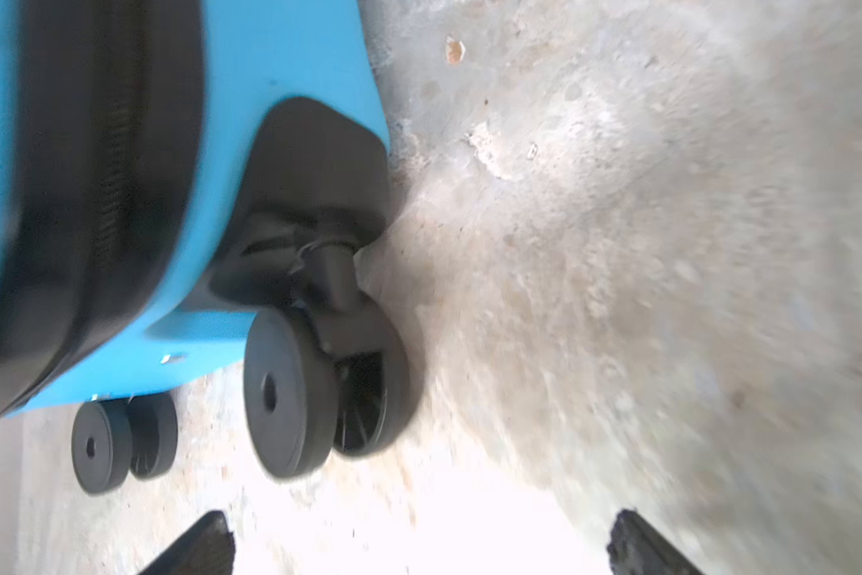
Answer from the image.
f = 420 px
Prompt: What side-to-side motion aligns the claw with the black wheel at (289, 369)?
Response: Left 4.0 cm.

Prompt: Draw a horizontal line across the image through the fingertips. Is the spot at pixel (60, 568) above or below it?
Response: Below.

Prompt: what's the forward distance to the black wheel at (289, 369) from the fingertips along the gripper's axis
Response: 5.5 cm.

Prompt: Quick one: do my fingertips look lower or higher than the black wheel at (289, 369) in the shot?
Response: Lower.

